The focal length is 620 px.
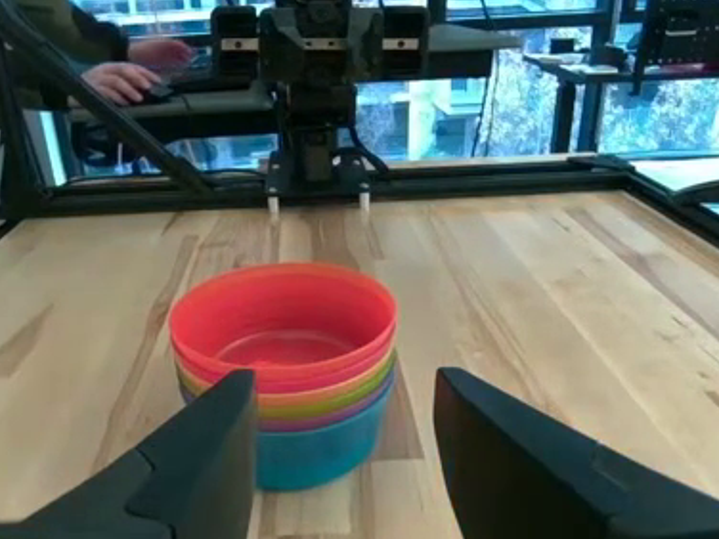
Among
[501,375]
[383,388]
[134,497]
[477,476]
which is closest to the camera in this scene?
[134,497]

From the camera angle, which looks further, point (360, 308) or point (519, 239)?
point (519, 239)

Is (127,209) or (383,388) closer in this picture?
(383,388)

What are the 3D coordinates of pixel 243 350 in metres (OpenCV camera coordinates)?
(-0.069, 0.048, 0.361)

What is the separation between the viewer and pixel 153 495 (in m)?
0.061

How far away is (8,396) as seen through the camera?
1.278 ft

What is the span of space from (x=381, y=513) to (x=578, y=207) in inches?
20.79

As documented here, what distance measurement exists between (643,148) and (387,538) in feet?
12.289

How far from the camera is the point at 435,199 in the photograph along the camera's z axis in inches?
30.33

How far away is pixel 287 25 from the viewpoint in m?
0.527

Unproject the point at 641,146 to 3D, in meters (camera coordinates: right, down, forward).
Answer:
(1.537, -0.676, 3.607)

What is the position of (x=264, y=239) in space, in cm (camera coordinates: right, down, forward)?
(-10.1, -3.1, 65.1)

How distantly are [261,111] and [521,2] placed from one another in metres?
2.762

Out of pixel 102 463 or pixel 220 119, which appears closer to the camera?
pixel 102 463

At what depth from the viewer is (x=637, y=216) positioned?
2.314 feet

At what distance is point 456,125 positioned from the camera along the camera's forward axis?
319.8 centimetres

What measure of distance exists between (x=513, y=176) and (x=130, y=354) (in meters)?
0.538

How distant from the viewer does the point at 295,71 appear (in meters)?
0.545

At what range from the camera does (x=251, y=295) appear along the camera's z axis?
36.5cm

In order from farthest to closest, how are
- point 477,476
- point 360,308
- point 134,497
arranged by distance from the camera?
point 360,308, point 477,476, point 134,497

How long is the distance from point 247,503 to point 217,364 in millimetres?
202

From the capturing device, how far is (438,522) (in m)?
0.301

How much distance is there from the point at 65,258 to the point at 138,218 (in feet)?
0.436
